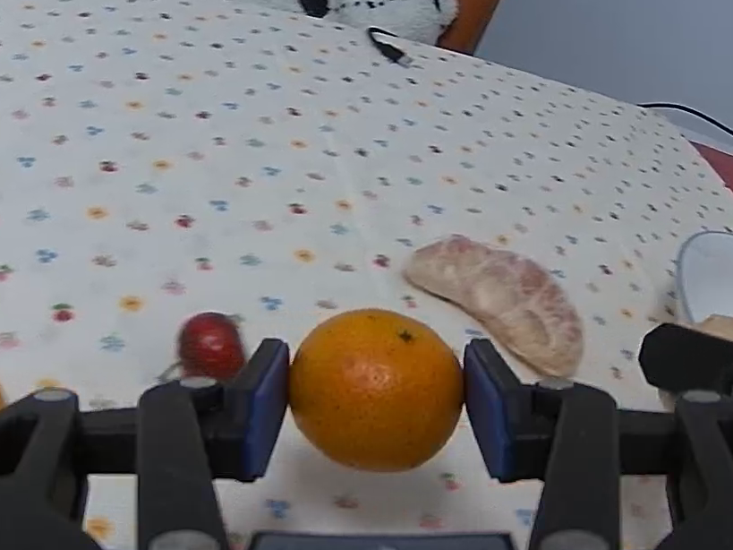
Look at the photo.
Horizontal move in the image needed to bring the red fruit at column 210, row 348 to the orange at column 375, row 383: right.
versus the orange at column 375, row 383, the red fruit at column 210, row 348 in camera depth: farther
